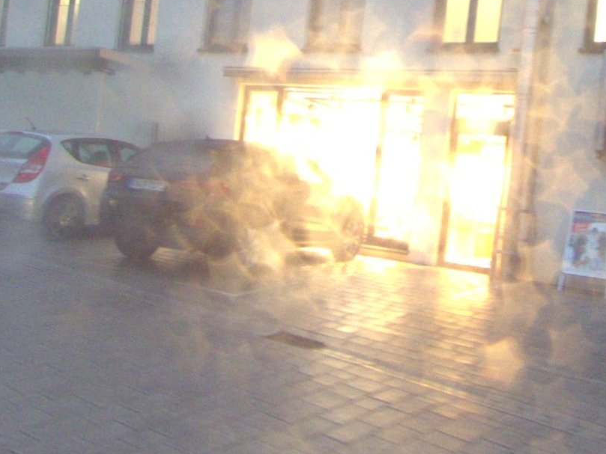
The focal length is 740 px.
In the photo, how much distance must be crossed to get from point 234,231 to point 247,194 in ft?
1.37

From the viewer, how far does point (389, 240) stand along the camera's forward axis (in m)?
12.5

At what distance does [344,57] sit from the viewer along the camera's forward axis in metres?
12.8

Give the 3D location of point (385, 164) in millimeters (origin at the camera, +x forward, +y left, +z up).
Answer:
(12577, -1423, 1026)

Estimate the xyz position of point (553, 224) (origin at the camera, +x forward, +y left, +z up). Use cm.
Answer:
(1066, -372, 4)

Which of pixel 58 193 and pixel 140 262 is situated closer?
pixel 140 262

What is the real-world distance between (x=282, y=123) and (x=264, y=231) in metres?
5.26

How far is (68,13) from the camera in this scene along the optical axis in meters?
17.5

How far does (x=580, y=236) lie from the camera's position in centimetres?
992

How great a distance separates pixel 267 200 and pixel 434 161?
409cm

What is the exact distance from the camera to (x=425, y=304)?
7.87 metres

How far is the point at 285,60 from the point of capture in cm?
1356

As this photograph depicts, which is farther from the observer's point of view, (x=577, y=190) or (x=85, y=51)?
(x=85, y=51)

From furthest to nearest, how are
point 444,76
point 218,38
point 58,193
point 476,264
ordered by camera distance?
point 218,38, point 476,264, point 444,76, point 58,193

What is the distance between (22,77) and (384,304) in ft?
43.2

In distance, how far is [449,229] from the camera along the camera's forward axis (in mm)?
11812

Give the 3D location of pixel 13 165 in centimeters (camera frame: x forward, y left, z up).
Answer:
(1001, 377, 79)

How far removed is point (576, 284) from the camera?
34.3 feet

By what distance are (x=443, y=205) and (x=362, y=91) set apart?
2420mm

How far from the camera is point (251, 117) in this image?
14.5 m

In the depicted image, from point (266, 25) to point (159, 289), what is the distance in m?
7.37

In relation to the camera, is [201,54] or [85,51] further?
[85,51]

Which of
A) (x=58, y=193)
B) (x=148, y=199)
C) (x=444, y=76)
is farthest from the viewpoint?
(x=444, y=76)
